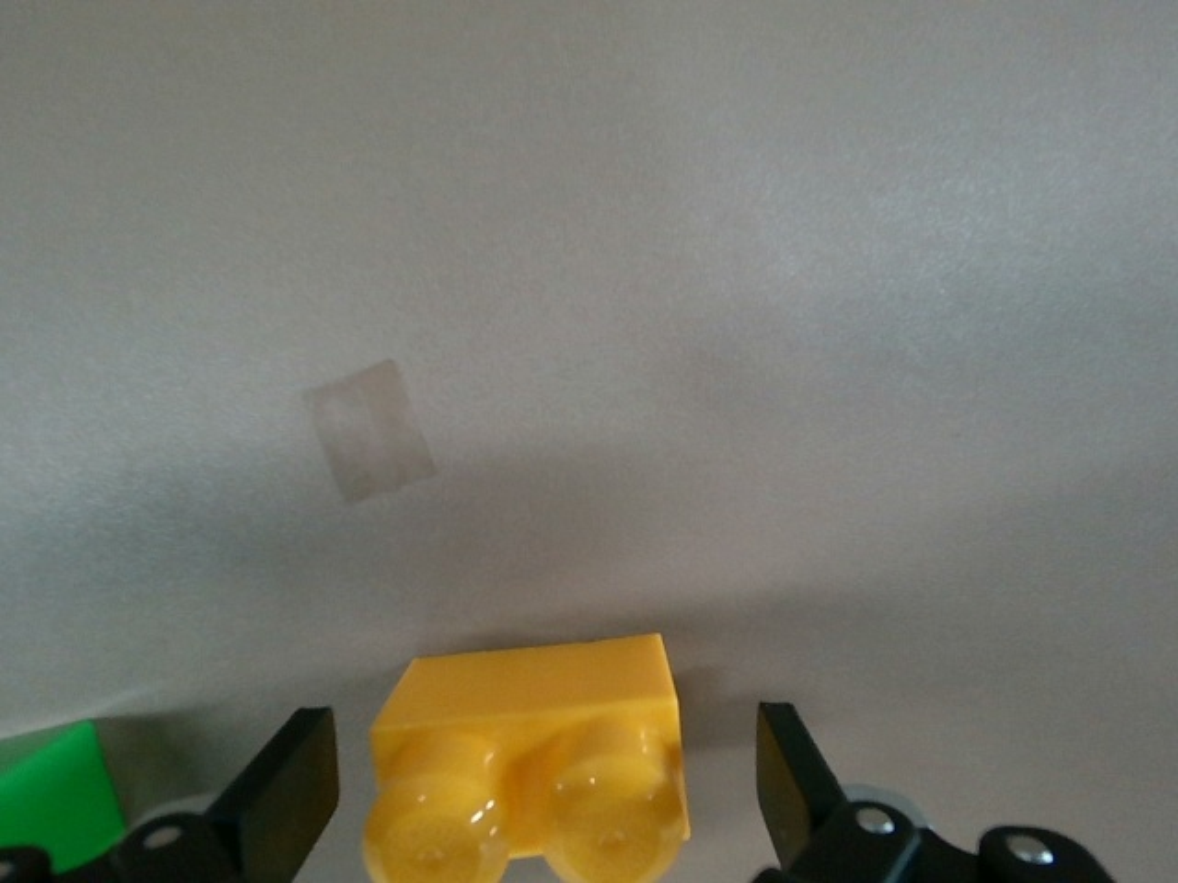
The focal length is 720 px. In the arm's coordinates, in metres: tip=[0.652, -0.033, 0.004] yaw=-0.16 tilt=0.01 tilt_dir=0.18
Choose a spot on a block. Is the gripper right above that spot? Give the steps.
Block: pixel (536, 727)
Where the gripper would land: (550, 719)
Offset right in the image ≈ -0.001 m
Offset up in the image ≈ 0.008 m
Image right, in the arm's axes = (cos(yaw), sin(yaw)) = (cos(-0.16), sin(-0.16)) = (0.987, -0.159)
Image up, in the arm's axes = (-sin(yaw), cos(yaw)) = (0.159, 0.987)
Move = offset right × image right + offset up × image up = -0.001 × (0.987, -0.159) + 0.008 × (0.159, 0.987) = (0.000, 0.008) m
Target = tip + move = (0.652, -0.033) + (0.000, 0.008) = (0.652, -0.025) m
Distance to move = √(0.000² + 0.008²) = 0.008 m
Lined up (within 0.02 m)? 0.008 < 0.02, so yes
